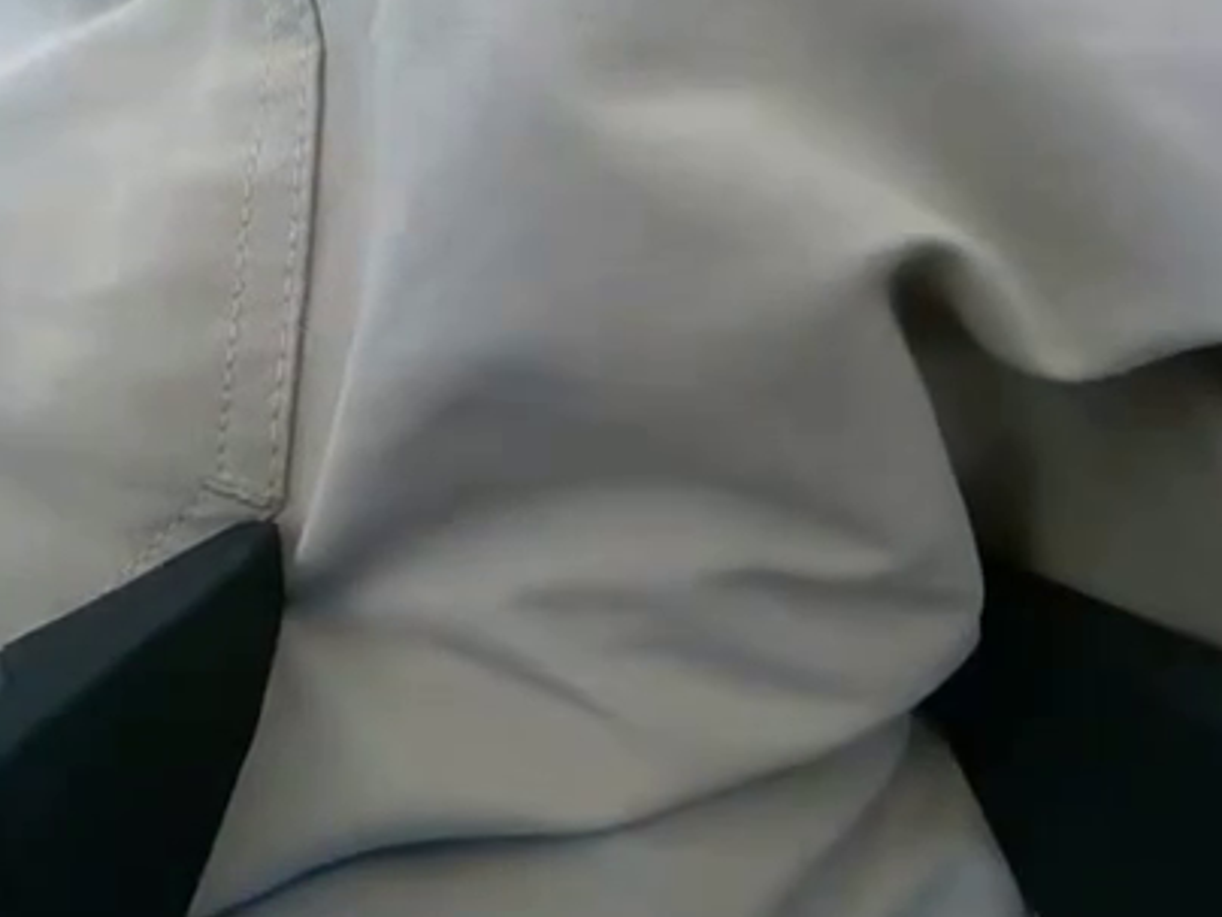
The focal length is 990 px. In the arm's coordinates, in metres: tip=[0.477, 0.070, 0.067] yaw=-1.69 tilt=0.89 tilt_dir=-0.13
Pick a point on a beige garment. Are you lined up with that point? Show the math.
Beige garment: pixel (591, 349)
Where the gripper would land if it went straight down: (596, 609)
Offset right in the image: about -0.004 m
Offset up in the image: about 0.009 m
Image right, in the arm's axes = (cos(yaw), sin(yaw)) = (cos(-1.69), sin(-1.69)) = (-0.119, -0.993)
Image up, in the arm's axes = (-sin(yaw), cos(yaw)) = (0.993, -0.119)
Move = offset right * image right + offset up * image up = -0.004 * (-0.119, -0.993) + 0.009 * (0.993, -0.119) = (0.009, 0.003) m
New position = tip + move = (0.477, 0.070) + (0.009, 0.003) = (0.486, 0.073) m
Length of the move = sqrt(0.009^2 + 0.003^2) = 0.009 m
Lined up (within 0.02 m)? 0.009 < 0.02, so yes
